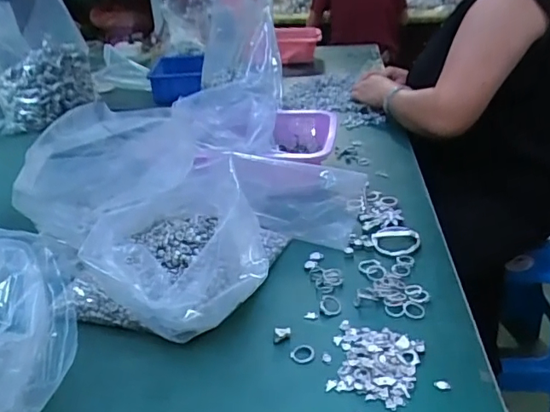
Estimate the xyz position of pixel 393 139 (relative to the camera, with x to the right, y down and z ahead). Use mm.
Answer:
(213, -120, 894)

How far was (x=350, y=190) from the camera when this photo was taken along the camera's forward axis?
730 millimetres

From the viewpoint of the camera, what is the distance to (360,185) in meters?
0.75

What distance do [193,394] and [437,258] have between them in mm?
315

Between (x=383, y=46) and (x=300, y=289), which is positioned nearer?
(x=300, y=289)

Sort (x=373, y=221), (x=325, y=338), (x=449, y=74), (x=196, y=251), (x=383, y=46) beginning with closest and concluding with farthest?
(x=325, y=338) → (x=196, y=251) → (x=373, y=221) → (x=449, y=74) → (x=383, y=46)

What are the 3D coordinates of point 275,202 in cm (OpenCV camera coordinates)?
(0.2, -0.5, 70.1)

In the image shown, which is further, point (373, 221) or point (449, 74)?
point (449, 74)

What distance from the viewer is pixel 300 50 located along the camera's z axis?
4.115 ft

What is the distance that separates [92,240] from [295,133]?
0.47 m

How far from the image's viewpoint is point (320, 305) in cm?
52.9

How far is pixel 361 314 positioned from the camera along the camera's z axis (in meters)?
0.52

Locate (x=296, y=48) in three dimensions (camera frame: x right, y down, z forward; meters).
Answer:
(0.053, -0.387, 1.229)

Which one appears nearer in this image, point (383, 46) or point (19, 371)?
point (19, 371)

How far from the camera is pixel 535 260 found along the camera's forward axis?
986mm

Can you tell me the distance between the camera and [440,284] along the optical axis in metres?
0.54

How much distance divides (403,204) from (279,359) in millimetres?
309

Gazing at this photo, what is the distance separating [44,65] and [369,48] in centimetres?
75.3

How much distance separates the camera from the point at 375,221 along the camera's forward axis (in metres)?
0.66

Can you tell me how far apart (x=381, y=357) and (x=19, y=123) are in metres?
1.03

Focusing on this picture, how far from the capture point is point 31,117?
114.7cm

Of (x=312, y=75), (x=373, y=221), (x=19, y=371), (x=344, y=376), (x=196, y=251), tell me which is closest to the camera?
(x=19, y=371)

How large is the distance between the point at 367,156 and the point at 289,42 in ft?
1.68
